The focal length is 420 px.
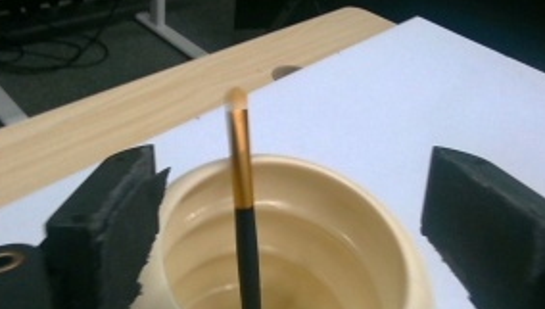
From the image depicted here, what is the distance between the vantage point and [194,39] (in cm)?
183.9

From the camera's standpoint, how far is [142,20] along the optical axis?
186.9cm

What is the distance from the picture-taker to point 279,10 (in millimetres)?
1606

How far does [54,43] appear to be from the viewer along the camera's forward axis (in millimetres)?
1658

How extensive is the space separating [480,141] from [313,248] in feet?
0.87

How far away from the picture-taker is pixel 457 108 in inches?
16.26

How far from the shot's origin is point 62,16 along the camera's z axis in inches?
71.44

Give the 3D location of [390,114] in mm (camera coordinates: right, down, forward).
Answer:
(108, -37, 386)

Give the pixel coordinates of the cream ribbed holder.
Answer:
(281, 300)

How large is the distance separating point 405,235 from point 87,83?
5.142 feet

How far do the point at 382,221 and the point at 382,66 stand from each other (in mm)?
335

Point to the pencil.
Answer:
(242, 235)

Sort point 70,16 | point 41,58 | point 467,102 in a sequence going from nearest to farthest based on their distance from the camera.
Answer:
point 467,102
point 41,58
point 70,16

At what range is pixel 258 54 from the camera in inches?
18.54

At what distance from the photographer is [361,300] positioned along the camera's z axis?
166 millimetres

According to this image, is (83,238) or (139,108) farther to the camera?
(139,108)

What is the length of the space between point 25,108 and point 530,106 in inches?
56.15

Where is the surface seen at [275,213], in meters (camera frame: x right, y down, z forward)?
(0.001, 0.025, 0.175)

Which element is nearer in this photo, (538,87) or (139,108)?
(139,108)
